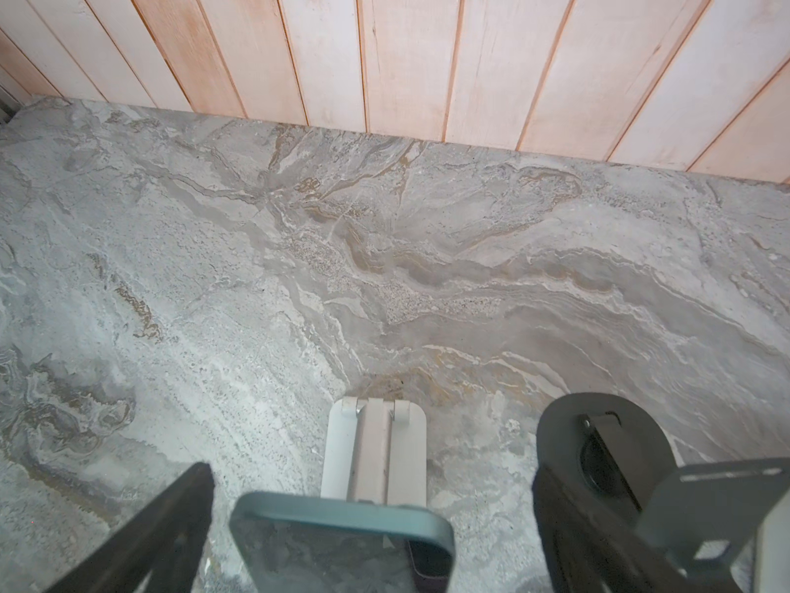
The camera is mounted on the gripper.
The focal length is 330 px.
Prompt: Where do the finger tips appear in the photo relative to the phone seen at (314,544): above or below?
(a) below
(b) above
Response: b

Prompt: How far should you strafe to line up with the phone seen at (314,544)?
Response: left by 1.7 cm

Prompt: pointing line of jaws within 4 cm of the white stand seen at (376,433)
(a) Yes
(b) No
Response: b

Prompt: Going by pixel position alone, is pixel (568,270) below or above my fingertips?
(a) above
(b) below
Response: a

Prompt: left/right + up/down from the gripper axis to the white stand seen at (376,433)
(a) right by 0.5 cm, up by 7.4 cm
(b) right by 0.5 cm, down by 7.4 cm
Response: b

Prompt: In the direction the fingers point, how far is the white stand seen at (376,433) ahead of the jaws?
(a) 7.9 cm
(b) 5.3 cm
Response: a

